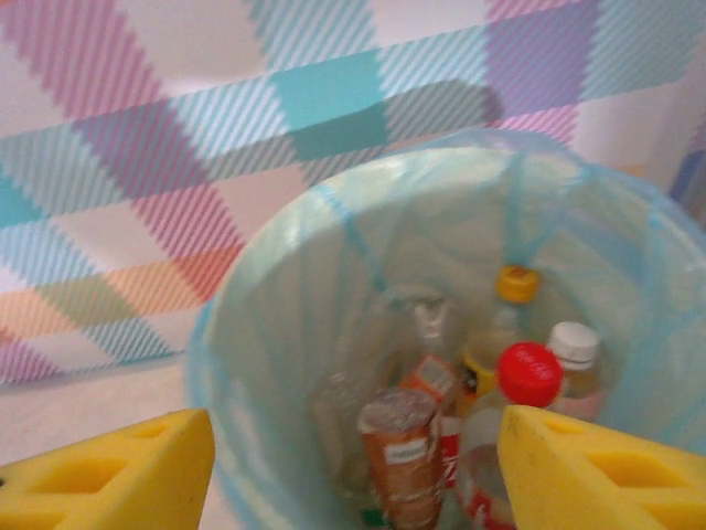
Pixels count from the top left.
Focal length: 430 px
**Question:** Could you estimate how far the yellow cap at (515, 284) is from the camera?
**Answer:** roughly 335mm

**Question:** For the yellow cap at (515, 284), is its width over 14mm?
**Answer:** yes

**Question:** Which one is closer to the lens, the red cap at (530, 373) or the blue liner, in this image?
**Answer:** the red cap

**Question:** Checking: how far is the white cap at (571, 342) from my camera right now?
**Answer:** roughly 293mm

